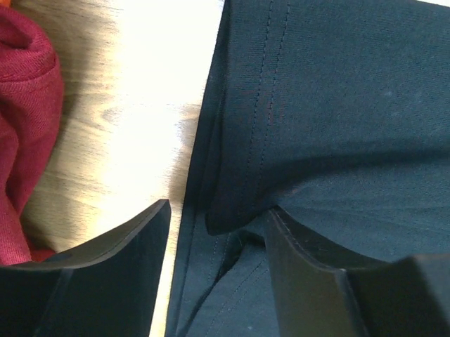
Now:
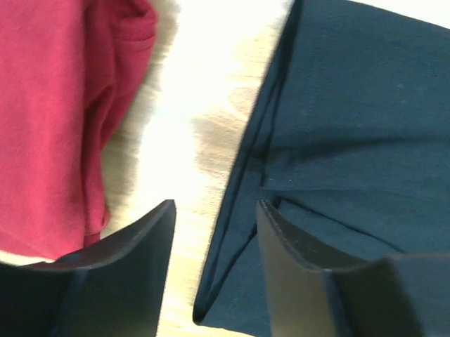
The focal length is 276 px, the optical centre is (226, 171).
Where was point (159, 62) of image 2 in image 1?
[85, 92]
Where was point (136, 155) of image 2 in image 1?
[78, 198]
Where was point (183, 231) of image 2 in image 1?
hidden
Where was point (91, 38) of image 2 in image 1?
out of view
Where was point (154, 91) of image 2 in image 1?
[85, 126]
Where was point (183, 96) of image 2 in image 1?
[120, 131]
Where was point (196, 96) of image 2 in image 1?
[136, 131]
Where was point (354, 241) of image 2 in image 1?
hidden
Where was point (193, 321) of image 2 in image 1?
out of view
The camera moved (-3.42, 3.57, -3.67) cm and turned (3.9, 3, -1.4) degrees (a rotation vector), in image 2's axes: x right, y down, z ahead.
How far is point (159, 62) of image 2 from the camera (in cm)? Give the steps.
Same point in image 1: (85, 92)
Lens distortion: small
Corrected for the turn = (85, 92) rotated by (-3.9, -3, 1.4) degrees = (71, 106)
Parallax in x = 71 − 159 = -88 px
Pixels from centre = 71 − 226 = -155 px
Depth = (focal length × move right − pixels from centre × move ahead) ÷ parallax = (276 × (-3.42) − (-155) × (-3.67)) ÷ (-88) = (-943.92 − 568.85) ÷ (-88) = -1512.77 ÷ (-88) = 17.2 cm
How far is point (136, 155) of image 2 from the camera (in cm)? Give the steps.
Same point in image 1: (78, 198)
Lens distortion: small
Corrected for the turn = (78, 198) rotated by (-3.9, -3, 1.4) degrees = (57, 214)
Parallax in x = 57 − 136 = -79 px
Pixels from centre = 57 − 226 = -169 px
Depth = (focal length × move right − pixels from centre × move ahead) ÷ parallax = (276 × (-3.42) − (-169) × (-3.67)) ÷ (-79) = (-943.92 − 620.23) ÷ (-79) = -1564.15 ÷ (-79) = 19.8 cm
